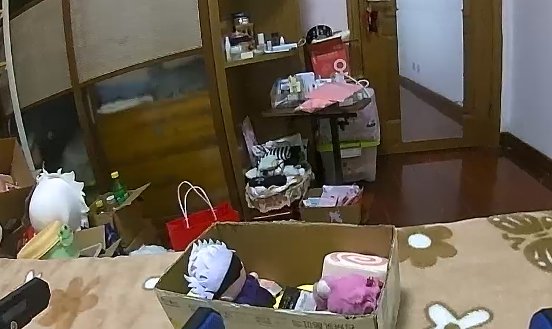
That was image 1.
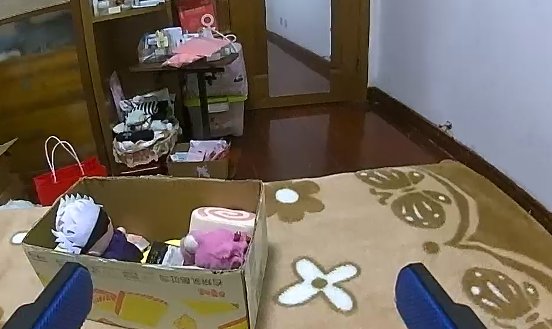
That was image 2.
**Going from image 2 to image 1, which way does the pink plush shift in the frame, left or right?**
Right.

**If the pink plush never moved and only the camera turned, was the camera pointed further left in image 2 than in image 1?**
No.

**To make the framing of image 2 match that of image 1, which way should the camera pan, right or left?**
Left.

